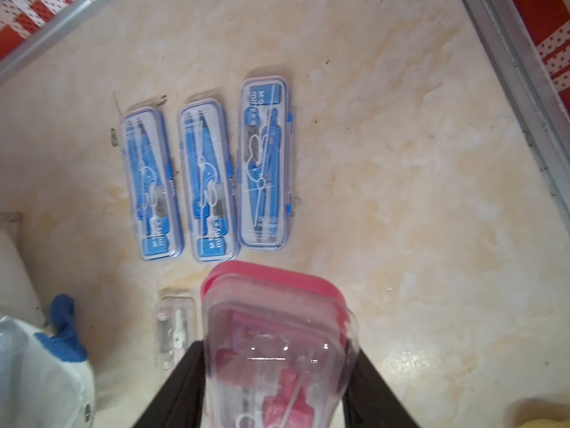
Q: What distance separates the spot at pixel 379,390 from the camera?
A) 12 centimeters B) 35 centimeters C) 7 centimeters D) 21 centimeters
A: C)
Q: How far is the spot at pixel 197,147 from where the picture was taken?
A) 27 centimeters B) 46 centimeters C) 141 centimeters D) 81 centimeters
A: A)
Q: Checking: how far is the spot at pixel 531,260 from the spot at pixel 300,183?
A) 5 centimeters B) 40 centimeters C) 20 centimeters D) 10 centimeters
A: C)
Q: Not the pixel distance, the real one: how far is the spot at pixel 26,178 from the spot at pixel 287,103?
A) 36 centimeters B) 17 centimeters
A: A)
